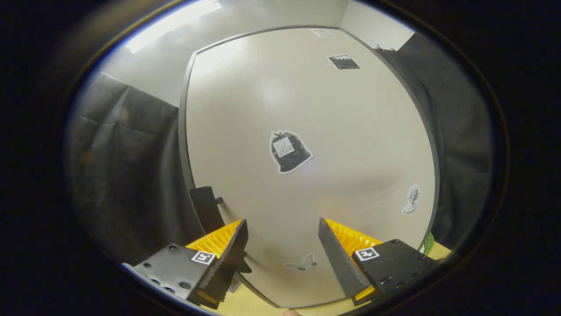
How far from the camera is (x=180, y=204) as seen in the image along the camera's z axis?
1.733 ft

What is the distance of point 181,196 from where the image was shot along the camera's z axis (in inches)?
21.42

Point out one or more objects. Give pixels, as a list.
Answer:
- dark bag-shaped sticker (289, 151)
- small bust sticker (411, 199)
- dark square sticker (344, 61)
- butterfly sticker (305, 264)
- pale shoe cabinet door (333, 109)
- dark handle (206, 210)

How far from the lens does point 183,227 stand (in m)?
0.50

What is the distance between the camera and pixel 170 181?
531 mm

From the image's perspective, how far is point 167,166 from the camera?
535 millimetres

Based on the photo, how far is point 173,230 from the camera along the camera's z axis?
44.6 centimetres
